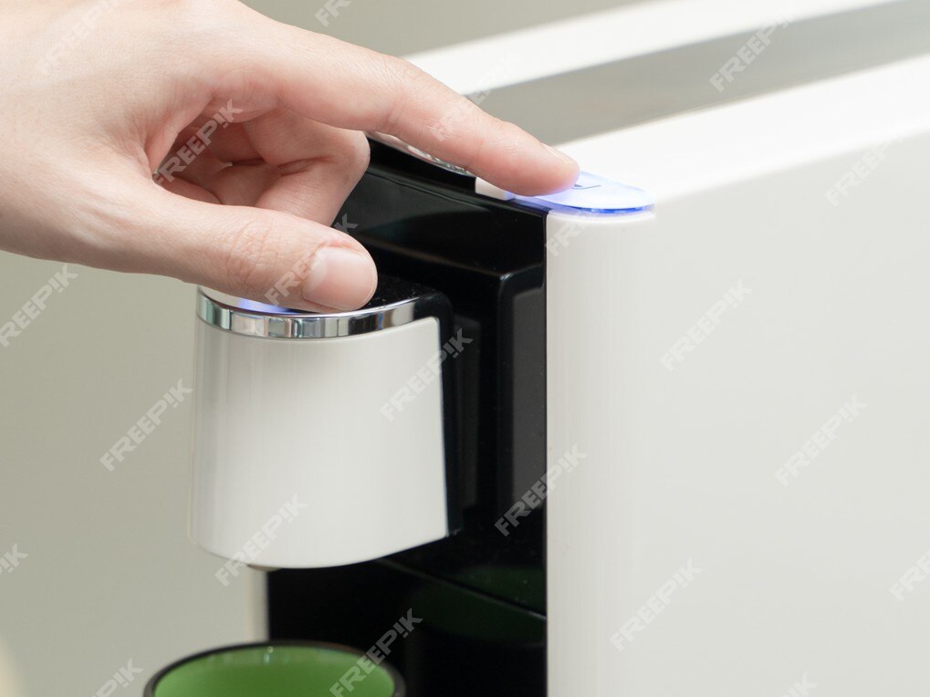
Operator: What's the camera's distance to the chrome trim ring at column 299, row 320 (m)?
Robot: about 0.647 m
